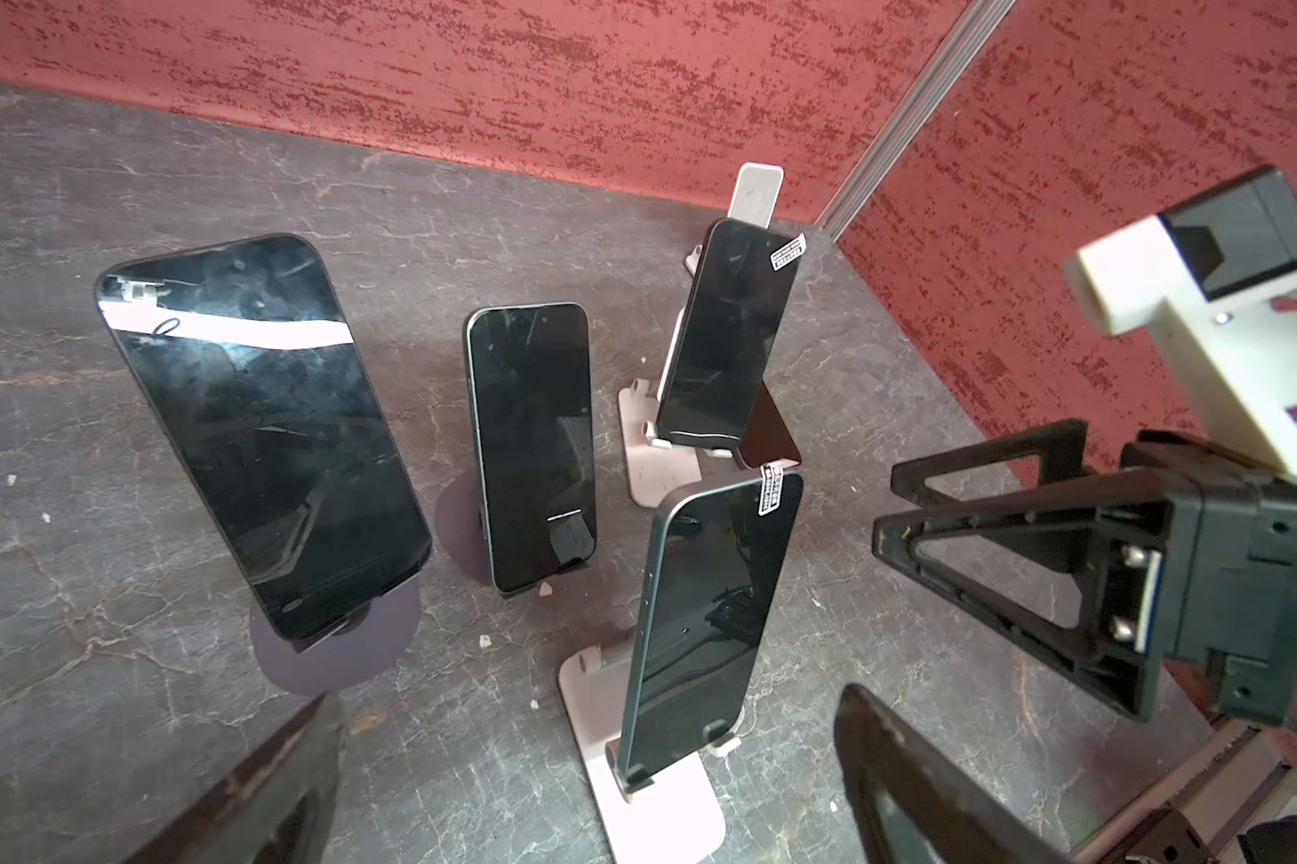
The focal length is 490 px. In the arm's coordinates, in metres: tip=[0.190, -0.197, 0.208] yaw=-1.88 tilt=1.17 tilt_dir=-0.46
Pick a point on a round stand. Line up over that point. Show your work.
Round stand: pixel (336, 652)
Where the gripper would land: (456, 798)
Offset right in the picture ≈ -0.073 m
Offset up in the picture ≈ 0.058 m
Picture right, in the arm's axes = (cos(yaw), sin(yaw)) = (cos(-1.88), sin(-1.88)) = (-0.304, -0.953)
Picture up, in the arm's axes = (-sin(yaw), cos(yaw)) = (0.953, -0.304)
Move = offset right × picture right + offset up × picture up = -0.073 × (-0.304, -0.953) + 0.058 × (0.953, -0.304) = (0.077, 0.052) m
Target = tip + move = (0.190, -0.197) + (0.077, 0.052) = (0.267, -0.145) m
Distance to move = √(0.077² + 0.052²) = 0.093 m
Lined up before moving (within 0.02 m)? 0.093 ≥ 0.02, so no
